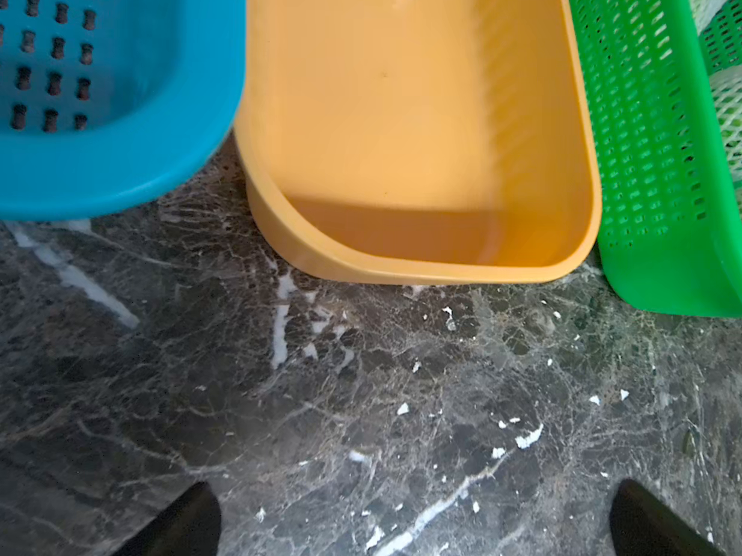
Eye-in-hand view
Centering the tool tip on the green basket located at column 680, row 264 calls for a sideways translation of 0.146 m to the right.
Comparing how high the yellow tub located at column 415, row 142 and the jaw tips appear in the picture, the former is higher.
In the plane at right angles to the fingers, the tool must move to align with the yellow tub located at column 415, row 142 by 0.003 m to the right and 0.047 m up.
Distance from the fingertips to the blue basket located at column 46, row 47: 0.203 m.
